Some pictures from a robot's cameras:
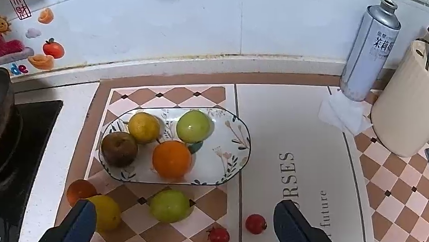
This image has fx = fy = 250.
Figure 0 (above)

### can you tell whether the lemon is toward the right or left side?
Left

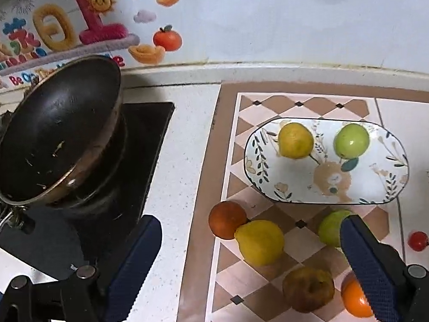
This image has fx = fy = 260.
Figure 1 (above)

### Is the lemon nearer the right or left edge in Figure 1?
Right

